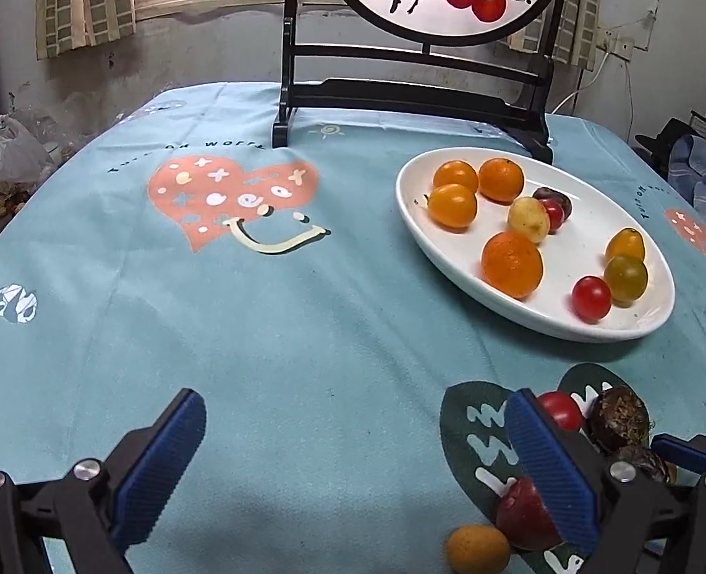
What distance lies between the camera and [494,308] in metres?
0.21

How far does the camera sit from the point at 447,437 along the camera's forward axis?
0.17 meters

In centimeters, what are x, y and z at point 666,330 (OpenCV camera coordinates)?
(26.3, 3.7, 23.7)

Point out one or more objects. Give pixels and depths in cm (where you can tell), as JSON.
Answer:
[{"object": "red tomato", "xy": [561, 409]}, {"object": "small brown-orange fruit", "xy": [477, 552], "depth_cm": 11.8}, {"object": "dark red plum", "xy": [524, 521], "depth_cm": 12.1}, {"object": "white oval plate", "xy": [626, 324]}]

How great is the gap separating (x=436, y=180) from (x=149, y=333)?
0.844 ft

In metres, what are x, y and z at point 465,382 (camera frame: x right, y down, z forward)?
(0.062, 0.053, 0.199)

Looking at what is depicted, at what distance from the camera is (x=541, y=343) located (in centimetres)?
22.2

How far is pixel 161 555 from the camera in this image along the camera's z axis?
117 millimetres

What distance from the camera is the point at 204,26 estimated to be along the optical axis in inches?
32.60

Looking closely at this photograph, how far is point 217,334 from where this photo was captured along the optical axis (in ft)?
0.68

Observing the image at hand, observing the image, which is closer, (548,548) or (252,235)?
(548,548)

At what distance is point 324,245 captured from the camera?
0.27 m

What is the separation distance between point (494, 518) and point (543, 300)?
15.6 cm

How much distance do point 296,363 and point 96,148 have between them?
1.244 ft

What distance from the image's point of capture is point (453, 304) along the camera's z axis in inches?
9.46

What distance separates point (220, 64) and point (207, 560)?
114.0 centimetres

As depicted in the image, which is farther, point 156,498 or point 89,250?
point 89,250

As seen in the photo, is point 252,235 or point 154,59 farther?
point 154,59
